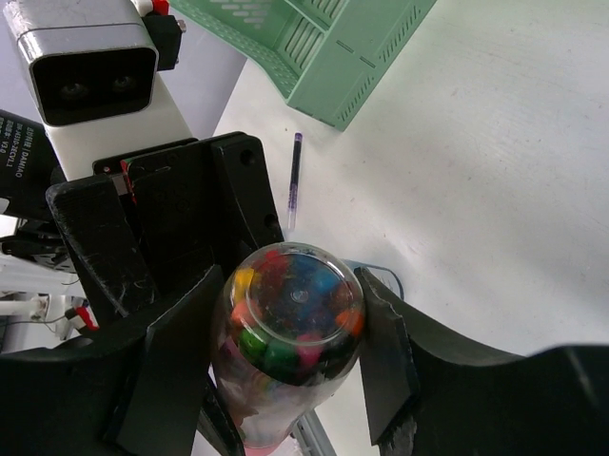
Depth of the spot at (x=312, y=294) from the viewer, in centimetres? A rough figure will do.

11 centimetres

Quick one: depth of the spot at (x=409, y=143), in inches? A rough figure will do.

15 inches

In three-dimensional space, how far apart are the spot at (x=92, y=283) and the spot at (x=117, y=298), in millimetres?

20 millimetres

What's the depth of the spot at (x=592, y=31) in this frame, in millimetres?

270 millimetres

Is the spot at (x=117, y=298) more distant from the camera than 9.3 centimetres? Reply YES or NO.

YES

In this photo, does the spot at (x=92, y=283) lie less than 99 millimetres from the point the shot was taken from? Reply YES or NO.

NO

